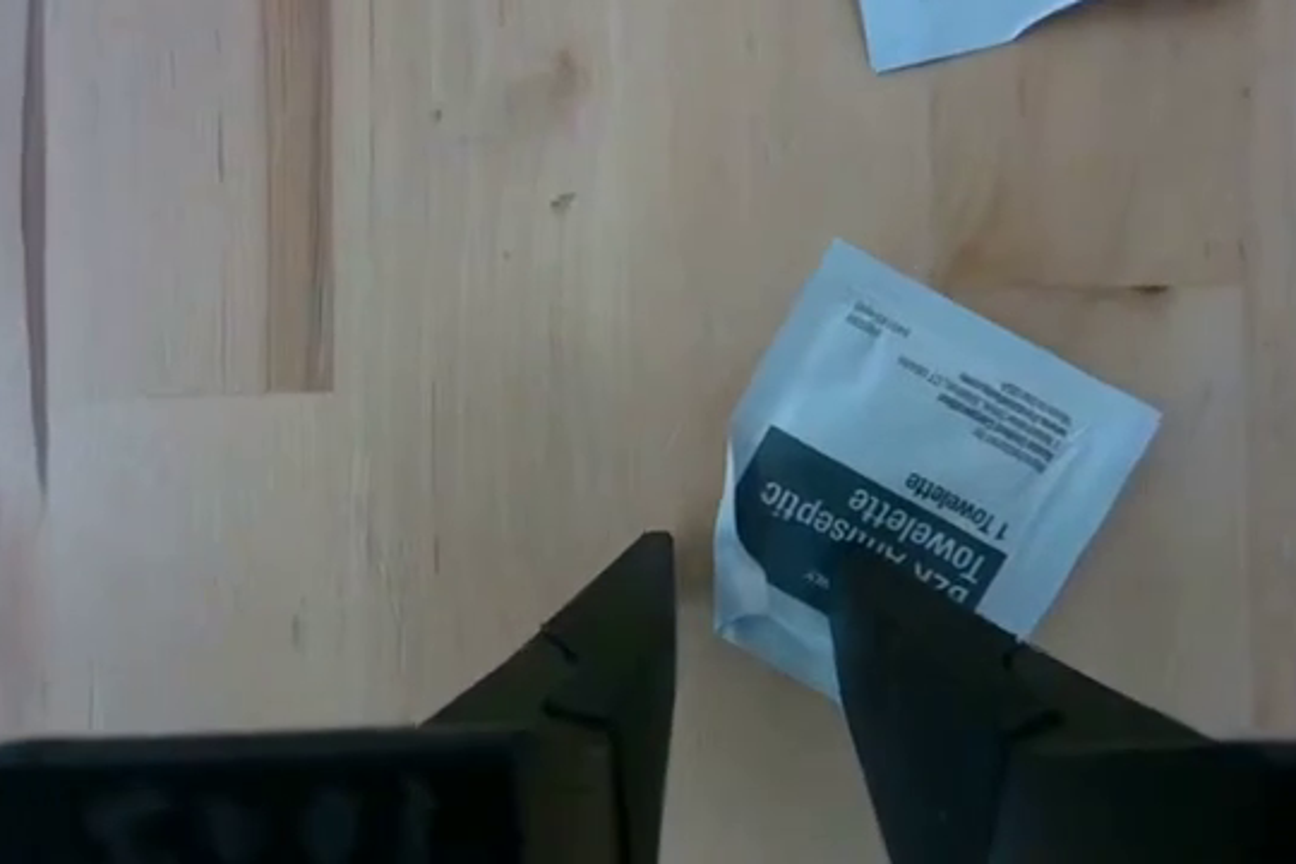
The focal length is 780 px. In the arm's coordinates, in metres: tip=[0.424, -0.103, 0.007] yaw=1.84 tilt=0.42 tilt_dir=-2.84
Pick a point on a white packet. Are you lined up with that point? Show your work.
White packet: at (932, 445)
Where the gripper would land: (763, 573)
Gap right in the image ≈ 0.021 m
Gap up in the image ≈ 0.017 m
Image right, in the arm's axes = (cos(yaw), sin(yaw)) = (cos(1.84), sin(1.84)) = (-0.266, 0.964)
Image up, in the arm's axes = (-sin(yaw), cos(yaw)) = (-0.964, -0.266)
Move = gap right × image right + gap up × image up = 0.021 × (-0.266, 0.964) + 0.017 × (-0.964, -0.266) = (-0.022, 0.016) m
Target = tip + move = (0.424, -0.103) + (-0.022, 0.016) = (0.402, -0.087) m
Distance to move = √((-0.022)² + 0.016²) = 0.027 m
Lined up (within 0.02 m)? 0.027 ≥ 0.02, so no
